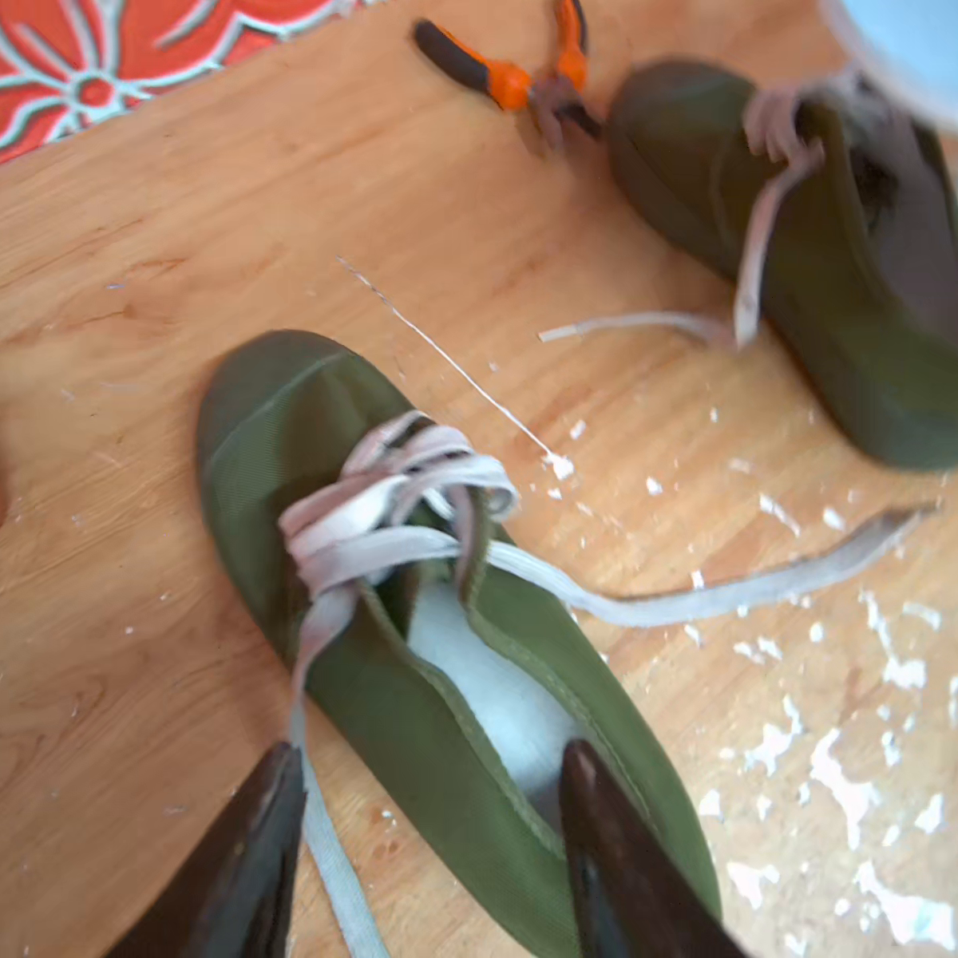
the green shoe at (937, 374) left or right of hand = right
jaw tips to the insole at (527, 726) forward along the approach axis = 5.9 cm
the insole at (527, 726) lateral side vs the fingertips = right
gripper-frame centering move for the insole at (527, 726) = 3.3 cm right, 6.4 cm down
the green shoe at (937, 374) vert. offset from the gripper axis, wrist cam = 2.3 cm up
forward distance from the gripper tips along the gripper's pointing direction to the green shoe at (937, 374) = 13.9 cm
